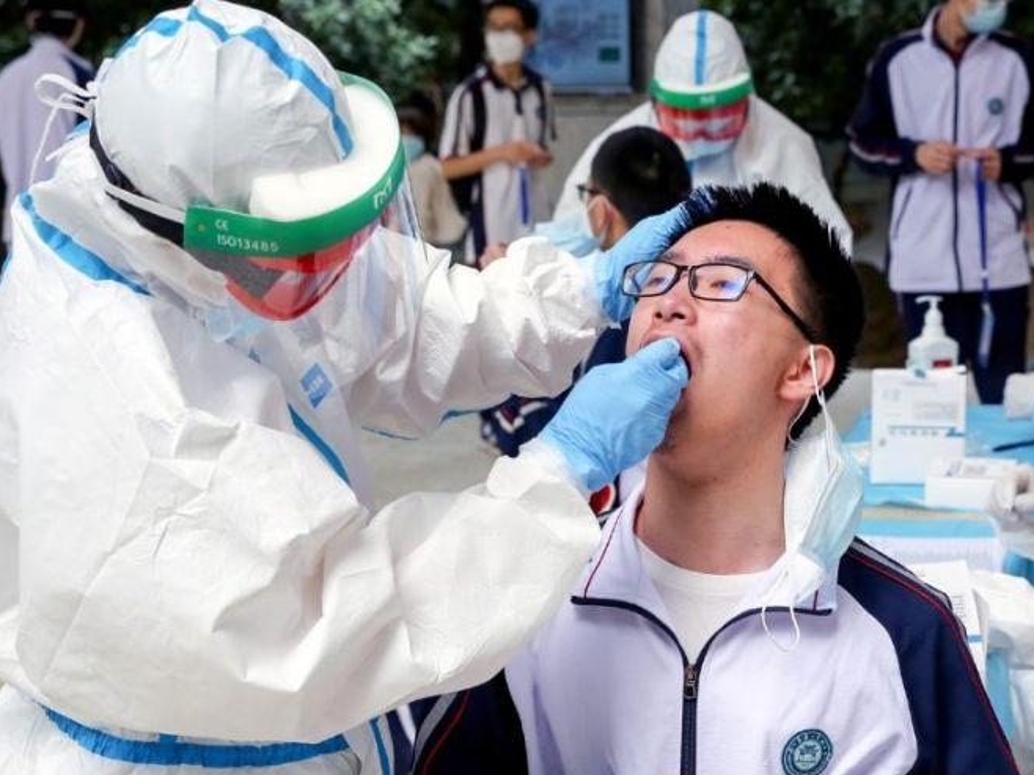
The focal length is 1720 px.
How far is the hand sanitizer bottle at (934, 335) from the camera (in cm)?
346.9
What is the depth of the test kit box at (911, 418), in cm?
312.3
